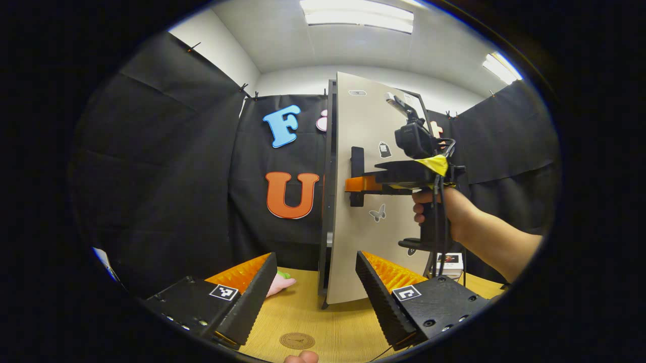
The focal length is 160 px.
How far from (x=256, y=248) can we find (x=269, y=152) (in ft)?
2.330

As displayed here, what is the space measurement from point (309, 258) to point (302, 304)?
0.383 meters

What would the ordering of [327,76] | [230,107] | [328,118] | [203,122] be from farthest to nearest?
1. [327,76]
2. [230,107]
3. [203,122]
4. [328,118]

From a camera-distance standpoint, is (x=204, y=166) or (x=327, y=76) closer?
(x=204, y=166)

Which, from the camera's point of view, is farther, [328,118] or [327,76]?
[327,76]

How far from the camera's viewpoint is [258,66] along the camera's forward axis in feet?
4.770

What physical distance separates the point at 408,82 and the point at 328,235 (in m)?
1.850

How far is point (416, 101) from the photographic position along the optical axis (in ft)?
1.519

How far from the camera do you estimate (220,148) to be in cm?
83.9

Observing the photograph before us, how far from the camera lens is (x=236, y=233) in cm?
88.9

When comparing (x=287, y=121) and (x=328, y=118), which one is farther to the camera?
(x=287, y=121)

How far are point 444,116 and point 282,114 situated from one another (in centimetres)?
131.4

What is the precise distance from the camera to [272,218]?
90.6cm

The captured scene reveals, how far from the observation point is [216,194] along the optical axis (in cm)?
80.7

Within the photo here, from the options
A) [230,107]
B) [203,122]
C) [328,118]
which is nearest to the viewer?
[328,118]

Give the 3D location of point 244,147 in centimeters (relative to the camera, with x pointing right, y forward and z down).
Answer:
(-50.6, 96.3, -26.4)

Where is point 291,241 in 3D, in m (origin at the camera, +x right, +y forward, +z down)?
(-0.169, 0.877, 0.393)

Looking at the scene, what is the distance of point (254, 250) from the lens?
89.0 cm

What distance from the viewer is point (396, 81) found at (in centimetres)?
125.2

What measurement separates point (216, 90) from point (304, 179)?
0.895 m

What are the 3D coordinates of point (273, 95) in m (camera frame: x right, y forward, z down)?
(-0.373, 1.070, -0.783)

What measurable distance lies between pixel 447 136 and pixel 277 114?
131.7 cm

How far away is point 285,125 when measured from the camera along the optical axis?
1.025 m
